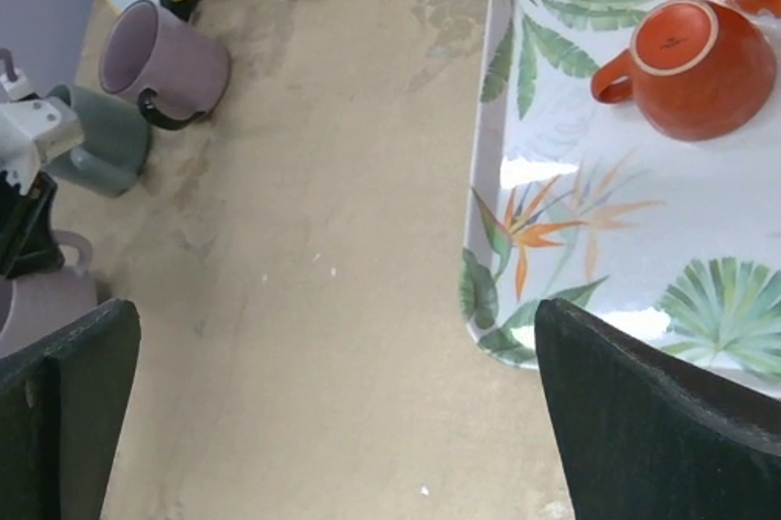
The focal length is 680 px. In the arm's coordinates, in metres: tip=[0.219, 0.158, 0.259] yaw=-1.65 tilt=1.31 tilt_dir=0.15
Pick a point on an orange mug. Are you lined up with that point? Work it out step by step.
Orange mug: at (694, 69)
Where the gripper would land, going straight down: (668, 401)
Error right in the image: about 0.048 m
Error up in the image: about 0.138 m
Image right, in the arm's axes = (cos(yaw), sin(yaw)) = (cos(-1.65), sin(-1.65)) = (-0.079, -0.997)
Image up, in the arm's axes = (-sin(yaw), cos(yaw)) = (0.997, -0.079)
Move = error right * image right + error up * image up = 0.048 * (-0.079, -0.997) + 0.138 * (0.997, -0.079) = (0.134, -0.059) m
Target = tip + move = (0.219, 0.158) + (0.134, -0.059) = (0.353, 0.099) m
Length of the move = sqrt(0.134^2 + (-0.059)^2) = 0.146 m
Lined up (within 0.02 m)? 0.146 >= 0.02, so no
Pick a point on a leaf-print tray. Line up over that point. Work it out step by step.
Leaf-print tray: at (777, 247)
Where the gripper would land, going straight down: (668, 401)
Error right in the image: about 0.059 m
Error up in the image: about 0.066 m
Image right, in the arm's axes = (cos(yaw), sin(yaw)) = (cos(-1.65), sin(-1.65)) = (-0.079, -0.997)
Image up, in the arm's axes = (-sin(yaw), cos(yaw)) = (0.997, -0.079)
Move = error right * image right + error up * image up = 0.059 * (-0.079, -0.997) + 0.066 * (0.997, -0.079) = (0.061, -0.064) m
Target = tip + move = (0.219, 0.158) + (0.061, -0.064) = (0.280, 0.094) m
Length of the move = sqrt(0.061^2 + (-0.064)^2) = 0.088 m
Lined up to begin with (within 0.02 m)? 0.088 >= 0.02, so no
